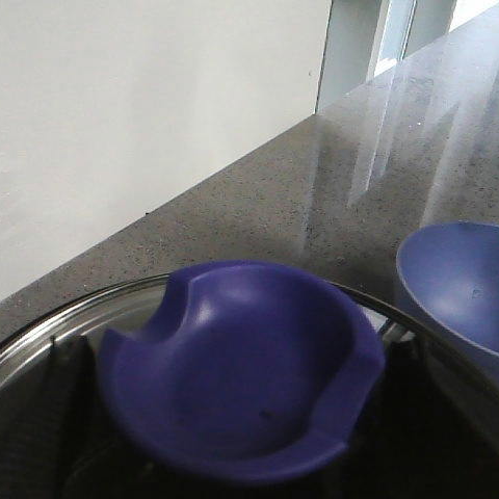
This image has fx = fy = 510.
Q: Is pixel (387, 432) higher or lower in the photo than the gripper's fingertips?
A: lower
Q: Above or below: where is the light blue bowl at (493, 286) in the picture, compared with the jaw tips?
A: above
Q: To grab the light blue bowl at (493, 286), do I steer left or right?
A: right
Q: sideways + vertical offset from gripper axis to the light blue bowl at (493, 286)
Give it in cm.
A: 20 to the right, 11 down
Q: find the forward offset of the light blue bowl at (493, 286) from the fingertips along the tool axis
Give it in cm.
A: 26
